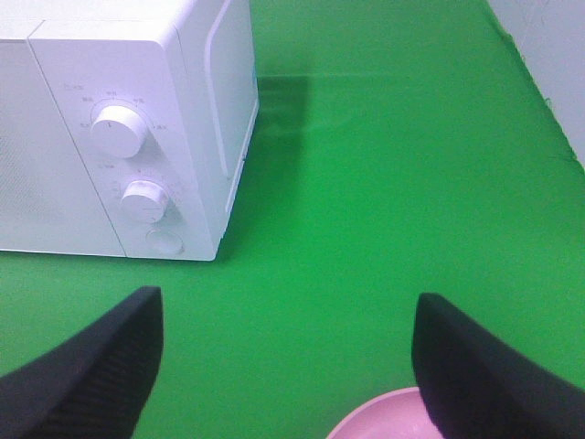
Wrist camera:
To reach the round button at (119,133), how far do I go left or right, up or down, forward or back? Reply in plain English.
You'd move 12.2 cm to the left, 0.0 cm up and 23.3 cm forward.
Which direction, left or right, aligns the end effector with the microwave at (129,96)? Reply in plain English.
Going by the photo, left.
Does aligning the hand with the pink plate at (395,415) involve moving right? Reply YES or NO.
YES
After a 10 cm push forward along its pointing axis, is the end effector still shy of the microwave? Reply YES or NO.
YES
